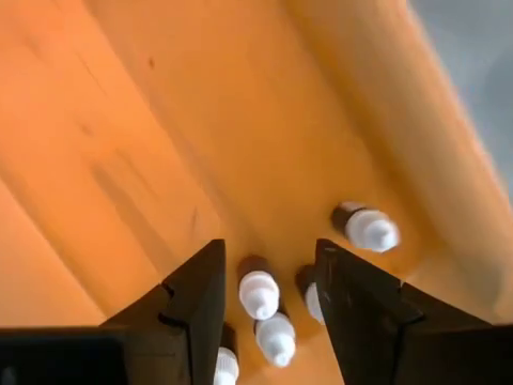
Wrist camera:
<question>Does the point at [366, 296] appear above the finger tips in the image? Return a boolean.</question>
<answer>False</answer>
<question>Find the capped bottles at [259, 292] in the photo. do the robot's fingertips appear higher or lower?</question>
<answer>Higher</answer>
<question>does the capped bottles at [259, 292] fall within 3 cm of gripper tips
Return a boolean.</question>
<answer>False</answer>
